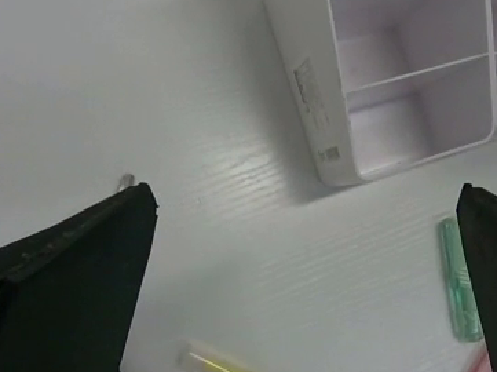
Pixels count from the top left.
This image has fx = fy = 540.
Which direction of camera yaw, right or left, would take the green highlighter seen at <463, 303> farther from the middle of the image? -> left
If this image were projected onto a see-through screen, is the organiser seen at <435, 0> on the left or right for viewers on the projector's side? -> right
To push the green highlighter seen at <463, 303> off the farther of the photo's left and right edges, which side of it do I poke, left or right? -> right
